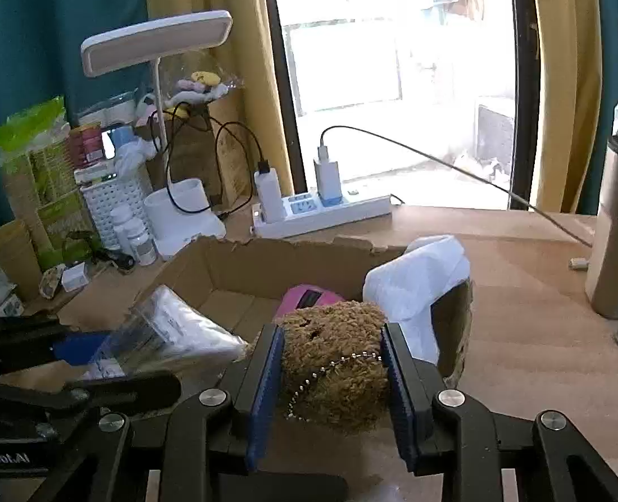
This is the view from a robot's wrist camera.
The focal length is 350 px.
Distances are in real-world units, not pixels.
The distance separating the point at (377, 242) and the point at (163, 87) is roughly 44.1 cm.
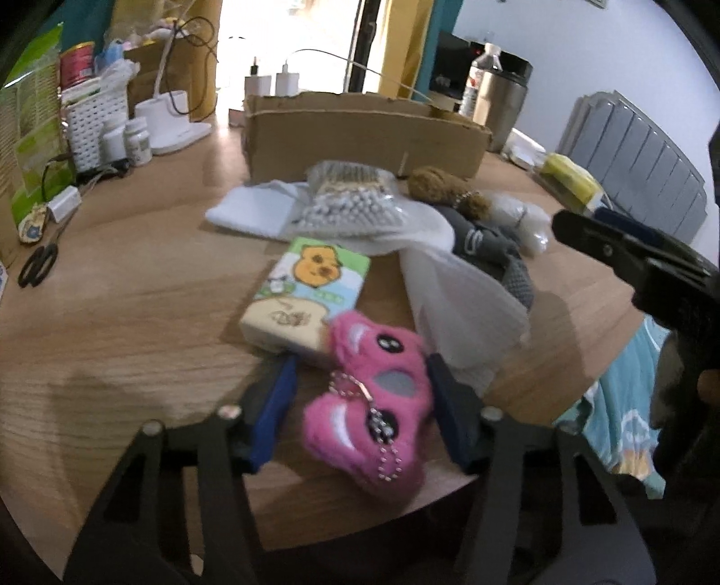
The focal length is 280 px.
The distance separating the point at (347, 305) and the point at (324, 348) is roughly 2.5 cm.
